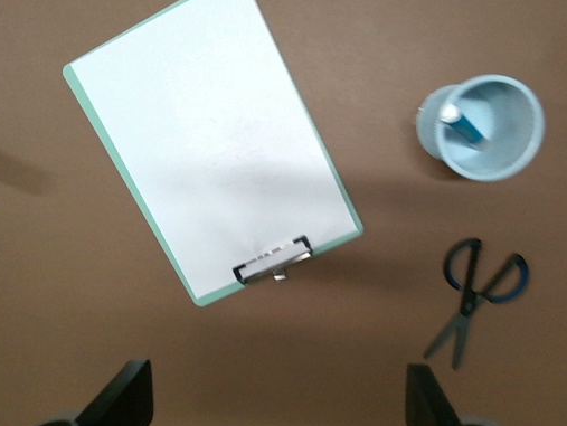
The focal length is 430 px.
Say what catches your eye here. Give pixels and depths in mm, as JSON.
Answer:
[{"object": "blue marker", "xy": [456, 123], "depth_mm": 378}]

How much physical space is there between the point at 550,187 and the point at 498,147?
9.8 centimetres

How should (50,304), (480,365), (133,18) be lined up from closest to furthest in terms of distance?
(133,18), (480,365), (50,304)

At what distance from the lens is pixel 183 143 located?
48.9 centimetres

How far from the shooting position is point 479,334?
1.644ft

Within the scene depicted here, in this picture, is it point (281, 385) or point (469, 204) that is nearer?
point (469, 204)

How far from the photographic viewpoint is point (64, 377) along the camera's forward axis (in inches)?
22.53

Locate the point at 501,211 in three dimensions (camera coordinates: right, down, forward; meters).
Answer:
(0.244, -0.001, 0.469)

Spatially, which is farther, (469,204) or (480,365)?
(480,365)

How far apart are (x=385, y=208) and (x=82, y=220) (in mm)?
354

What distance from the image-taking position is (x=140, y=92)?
483mm

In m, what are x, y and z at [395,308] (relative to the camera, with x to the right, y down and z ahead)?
(0.133, 0.113, 0.505)

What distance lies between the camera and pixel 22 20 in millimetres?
482

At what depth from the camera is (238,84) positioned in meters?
0.469

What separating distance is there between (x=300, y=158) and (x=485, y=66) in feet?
0.714

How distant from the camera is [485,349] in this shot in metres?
0.504

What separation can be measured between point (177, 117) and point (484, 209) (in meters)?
0.356

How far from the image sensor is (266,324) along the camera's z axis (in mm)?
527
